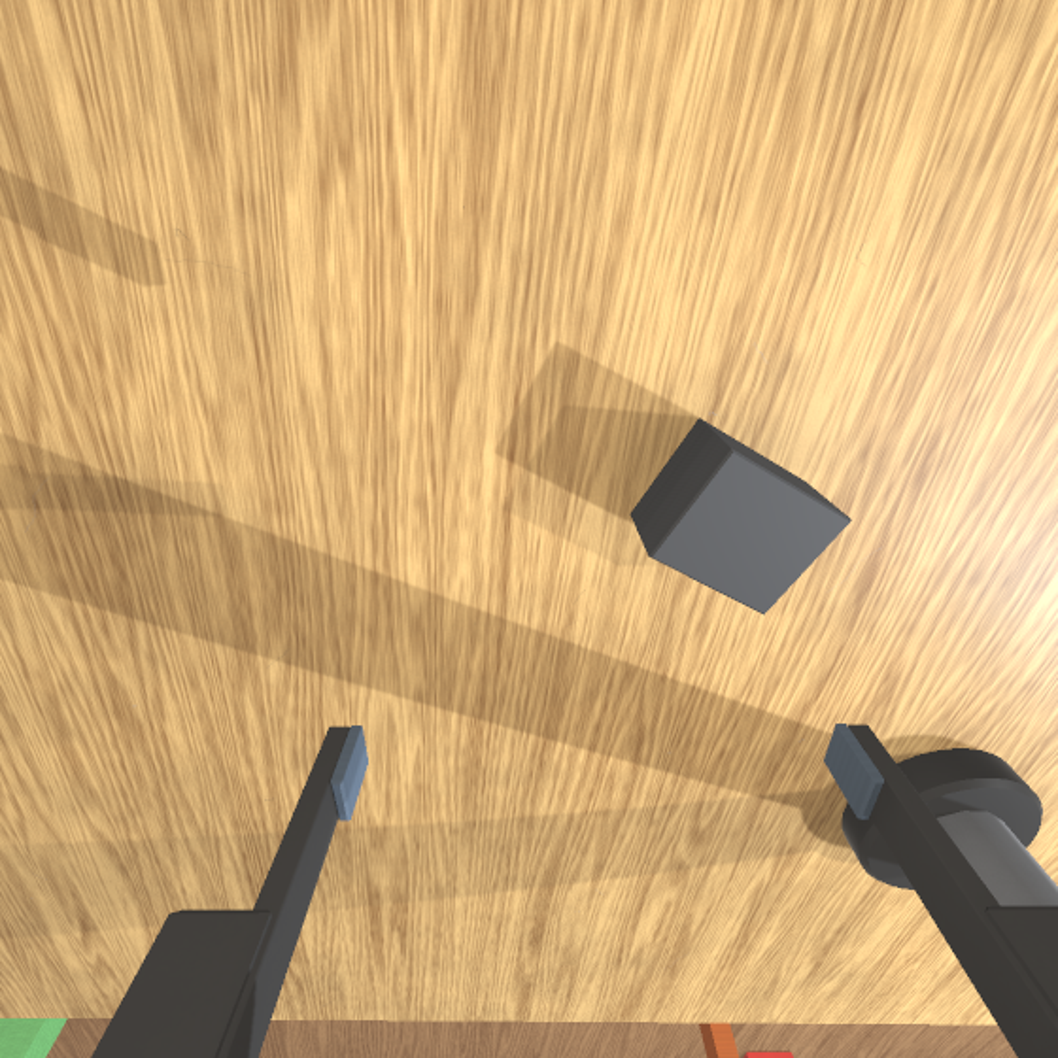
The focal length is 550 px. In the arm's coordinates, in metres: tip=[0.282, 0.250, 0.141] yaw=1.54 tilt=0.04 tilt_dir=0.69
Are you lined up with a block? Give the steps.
Block: pixel (733, 518)
Spot straight below the gripper: (557, 517)
Gap right in the picture ≈ 0.053 m
Gap up in the picture ≈ 0.016 m
Picture right, in the arm's axes = (cos(yaw), sin(yaw)) = (cos(1.54), sin(1.54)) = (0.031, 1.000)
Picture up, in the arm's axes = (-sin(yaw), cos(yaw)) = (-1.000, 0.031)
Move = gap right * picture right + gap up * picture up = 0.053 * (0.031, 1.000) + 0.016 * (-1.000, 0.031) = (-0.014, 0.053) m
New position = tip + move = (0.282, 0.250) + (-0.014, 0.053) = (0.268, 0.303) m
Length of the move = sqrt((-0.014)^2 + 0.053^2) = 0.055 m
Lined up (within 0.02 m)? 0.055 >= 0.02, so no
